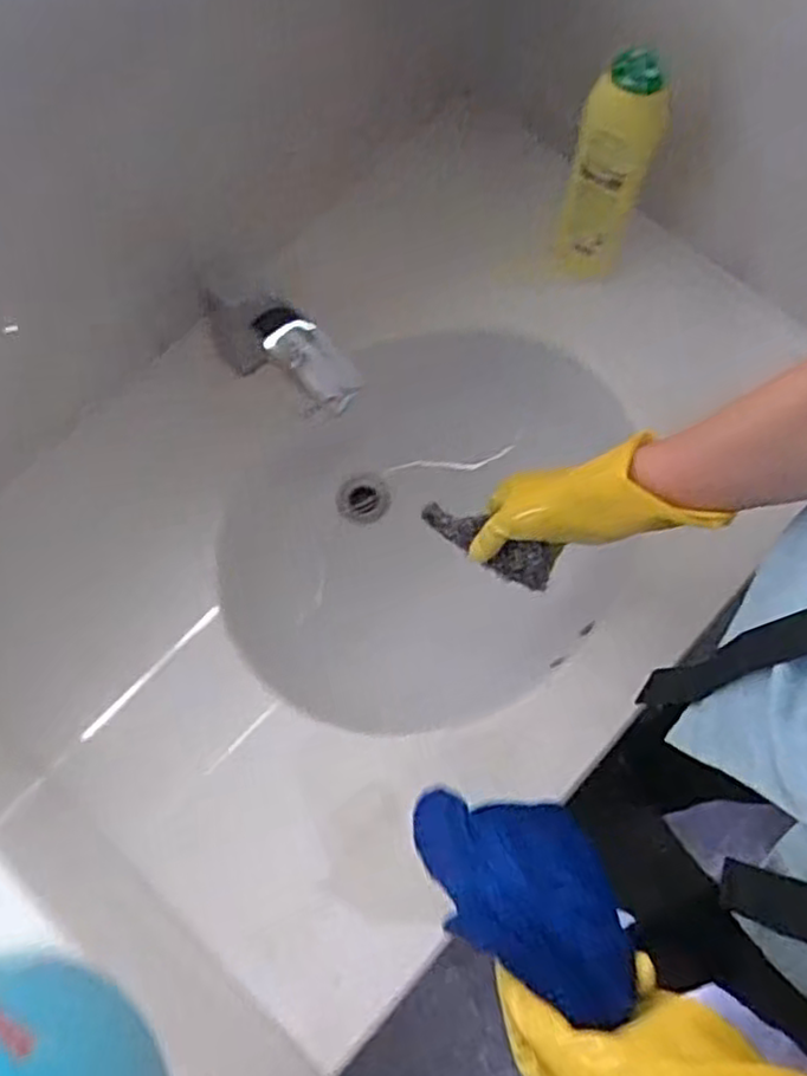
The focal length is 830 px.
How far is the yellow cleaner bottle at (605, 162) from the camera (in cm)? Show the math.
Endpoints: (651, 51), (562, 273)
Physical span ~ 21.8 cm
Span in the image = sqrt((651 - 562)**2 + (273 - 51)**2) = 239 px
Distance = focal length * physical span / span in the image = 830 * 21.8 / 239 = 75.7 cm
